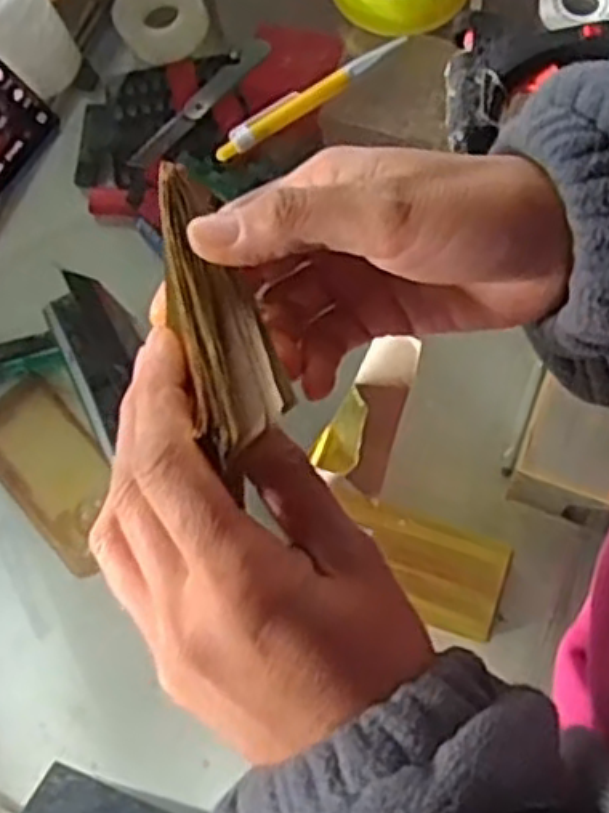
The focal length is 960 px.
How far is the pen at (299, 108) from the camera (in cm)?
57.5
